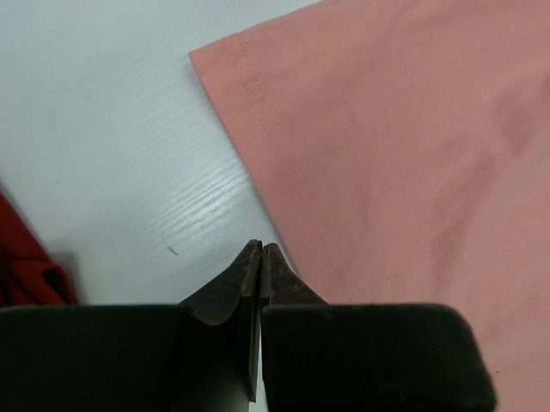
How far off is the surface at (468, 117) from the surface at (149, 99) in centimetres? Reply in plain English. distance from the surface at (149, 99) to the surface at (468, 117) is roughly 16.6 cm
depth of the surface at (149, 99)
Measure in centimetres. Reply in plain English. Measured from the camera, the surface at (149, 99) is 17.3 cm away.
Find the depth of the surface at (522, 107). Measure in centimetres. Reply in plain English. Along the camera's viewing axis, the surface at (522, 107) is 17.2 cm out.
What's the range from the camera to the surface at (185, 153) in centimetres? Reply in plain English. In this image, the depth of the surface at (185, 153) is roughly 17.7 cm.
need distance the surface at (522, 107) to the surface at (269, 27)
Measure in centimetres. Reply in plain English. A straight line from the surface at (522, 107) to the surface at (269, 27) would be 13.6 cm long.
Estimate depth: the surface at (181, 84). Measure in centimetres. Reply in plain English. The camera sees the surface at (181, 84) at a depth of 17.2 cm.
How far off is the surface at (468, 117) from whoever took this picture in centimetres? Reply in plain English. The z-distance from the camera to the surface at (468, 117) is 17.3 cm.
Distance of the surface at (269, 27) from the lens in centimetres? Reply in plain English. Looking through the camera, the surface at (269, 27) is about 16.8 cm away.
